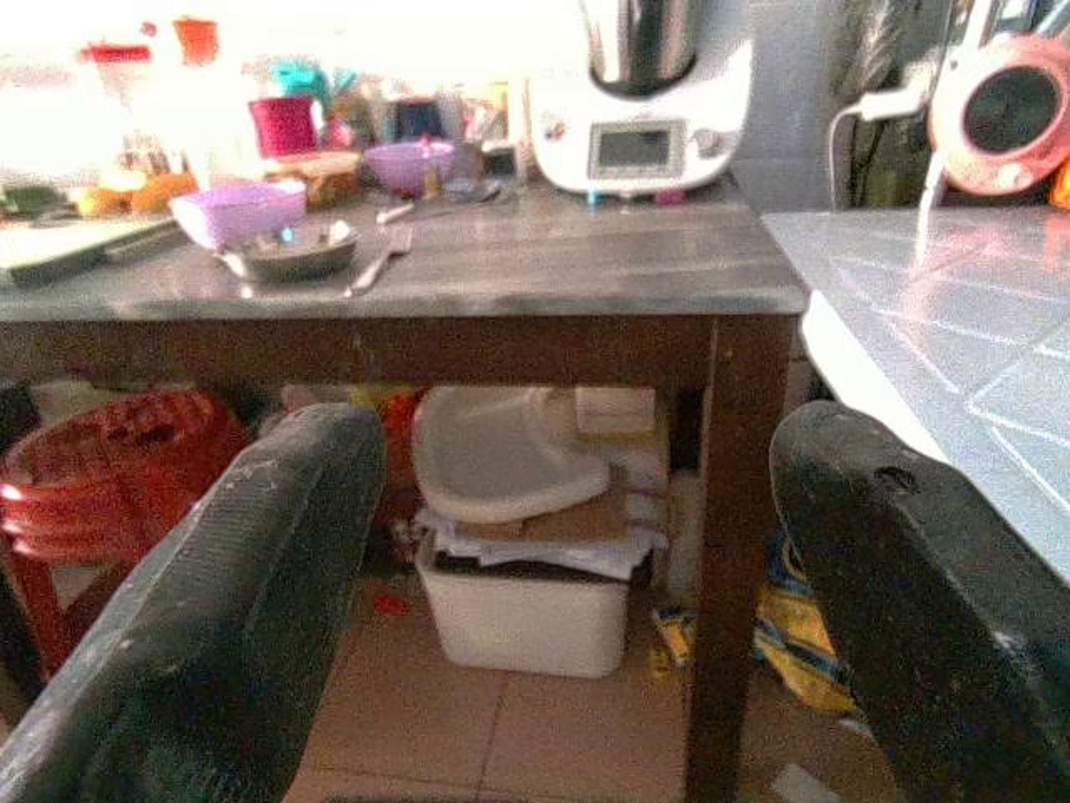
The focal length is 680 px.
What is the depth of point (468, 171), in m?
1.142
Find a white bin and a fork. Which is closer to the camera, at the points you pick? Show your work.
White bin: pixel (499, 623), depth ≈ 105.4 cm
Fork: pixel (398, 243), depth ≈ 74.3 cm
Comparison: 74.3 < 105.4
Closer to the camera: fork
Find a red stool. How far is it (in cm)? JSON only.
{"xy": [97, 484], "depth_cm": 85.1}
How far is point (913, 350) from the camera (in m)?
0.398
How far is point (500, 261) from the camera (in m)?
0.655
